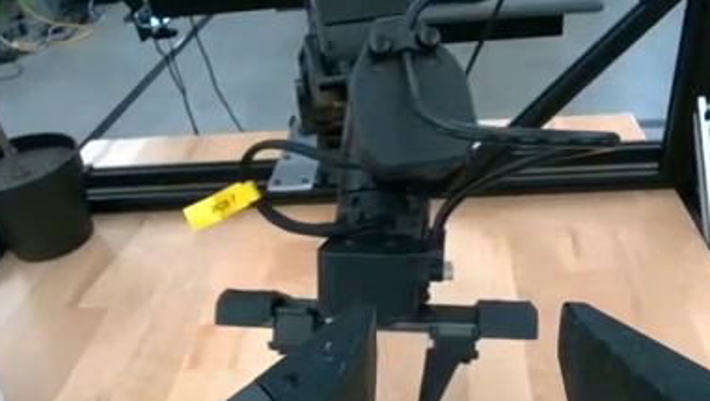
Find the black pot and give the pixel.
(15,189)

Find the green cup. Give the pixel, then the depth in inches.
green cup not found

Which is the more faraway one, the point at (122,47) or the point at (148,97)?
point at (122,47)

